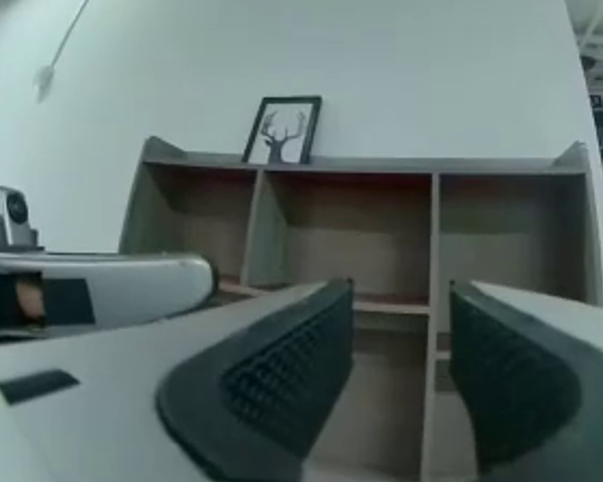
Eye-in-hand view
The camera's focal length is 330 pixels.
between pixel (176, 221) and pixel (165, 20) which is further from camera
(1) pixel (176, 221)
(2) pixel (165, 20)
(2)
In terms of depth, which comes first from the camera: pixel (113, 210) or pixel (243, 225)?
(1) pixel (113, 210)
(2) pixel (243, 225)
(2)
depth of pixel (236, 61)
(1) 56.1 centimetres
(2) 122.3 centimetres
(3) 82.8 centimetres
(4) 38.0 centimetres
(3)
Tell me how far into the scene pixel (165, 215) sits, measured from the camera.
(1) 79.2 centimetres
(2) 285.9 centimetres
(3) 150.5 centimetres
(1)
Distance, pixel (176, 221) to pixel (236, 61)?
(1) 44.9 centimetres
(2) 24.7 centimetres
(3) 7.5 centimetres
(4) 13.6 centimetres
(1)
Please tell me the depth of pixel (195, 48) as seen from the camera.
(1) 90.0 centimetres
(2) 192.2 centimetres
(1)
Quick check: how far is pixel (195, 48) from pixel (165, 20)?
(1) 17.0 centimetres
(2) 25.2 centimetres
(2)
